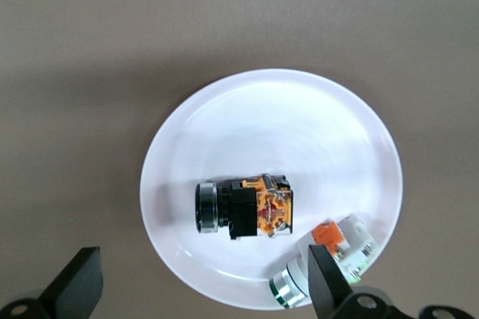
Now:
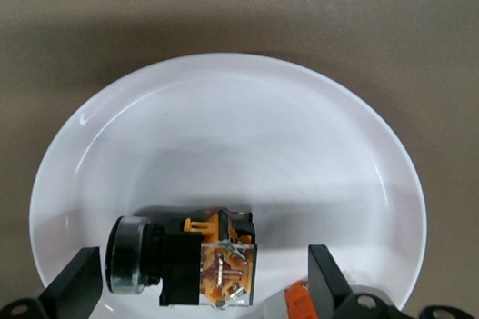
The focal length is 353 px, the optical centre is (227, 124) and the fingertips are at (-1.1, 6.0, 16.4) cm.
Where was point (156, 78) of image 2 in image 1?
[217, 90]
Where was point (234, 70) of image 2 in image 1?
[267, 80]
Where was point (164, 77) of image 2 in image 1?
[222, 89]
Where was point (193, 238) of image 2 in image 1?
[250, 190]
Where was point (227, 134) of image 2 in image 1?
[265, 122]
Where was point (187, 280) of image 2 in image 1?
[249, 218]
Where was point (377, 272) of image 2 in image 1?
[373, 209]
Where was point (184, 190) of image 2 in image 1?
[238, 163]
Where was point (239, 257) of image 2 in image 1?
[281, 200]
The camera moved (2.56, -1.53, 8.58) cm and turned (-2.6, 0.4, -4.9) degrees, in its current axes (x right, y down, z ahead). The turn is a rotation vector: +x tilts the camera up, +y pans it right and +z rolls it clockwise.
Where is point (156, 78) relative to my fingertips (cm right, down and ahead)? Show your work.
In image 1: (217, 90)
Lens distortion: small
Corrected for the turn = (217, 90) rotated by (2.6, -0.4, 4.9) degrees = (218, 73)
Parallax in x = 218 − 156 = 62 px
Pixels from centre = 218 − 227 = -9 px
Depth = (focal length × move right − pixels from centre × move ahead) / parallax = (353 × 2.56 − (-9) × 8.58) / 62 = (903.68 − (-77.22)) / 62 = 980.9 / 62 = 15.8 cm
Right of the camera = (x − centre x) × depth / focal length = (156 − 227) × 15.8 / 353 = -3.2 cm
Down from the camera = (y − centre y) × depth / focal length = (78 − 124) × 15.8 / 353 = -2.1 cm
From the fingertips = (right, down, depth) − fingertips = (-3.2, -2.1, 15.8) − (-1.1, 6.0, 16.4) = (-2.1, -8.1, -0.6) cm
If I closed now, would that point be between the fingertips? no
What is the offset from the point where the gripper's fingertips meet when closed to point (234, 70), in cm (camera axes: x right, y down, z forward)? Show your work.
In image 1: (267, 80)
Lens distortion: small
Corrected for the turn = (267, 80) rotated by (2.6, -0.4, 4.9) degrees = (269, 67)
Parallax in x = 269 − 234 = 35 px
Pixels from centre = 269 − 227 = 42 px
Depth = (focal length × move right − pixels from centre × move ahead) / parallax = (353 × 2.56 − 42 × 8.58) / 35 = (903.68 − 360.36) / 35 = 543.32 / 35 = 15.5 cm
Right of the camera = (x − centre x) × depth / focal length = (234 − 227) × 15.5 / 353 = 0.3 cm
Down from the camera = (y − centre y) × depth / focal length = (70 − 124) × 15.5 / 353 = -2.4 cm
From the fingertips = (right, down, depth) − fingertips = (0.3, -2.4, 15.5) − (-1.1, 6.0, 16.4) = (1.4, -8.4, -0.9) cm
If I closed now, would that point be between the fingertips? no
